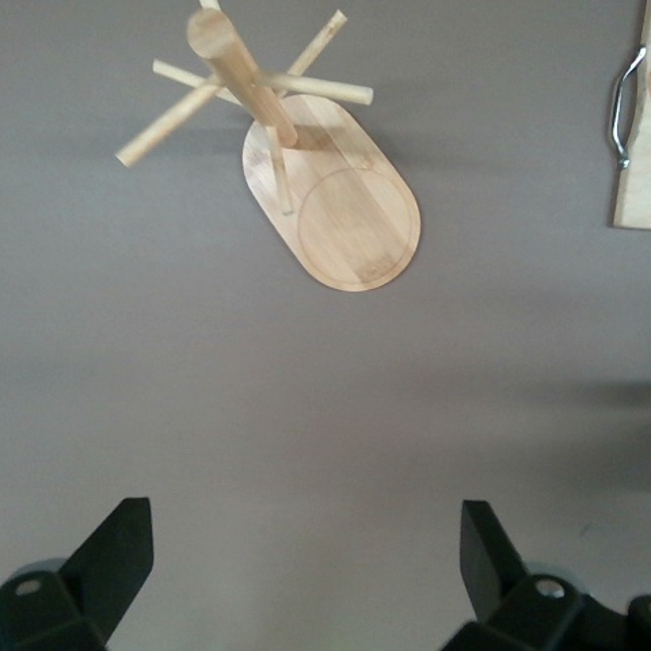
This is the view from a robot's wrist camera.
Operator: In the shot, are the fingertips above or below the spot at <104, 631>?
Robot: Above.
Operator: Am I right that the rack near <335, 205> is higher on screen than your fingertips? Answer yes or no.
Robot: Yes.
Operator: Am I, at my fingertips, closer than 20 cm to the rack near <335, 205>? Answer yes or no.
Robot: No.
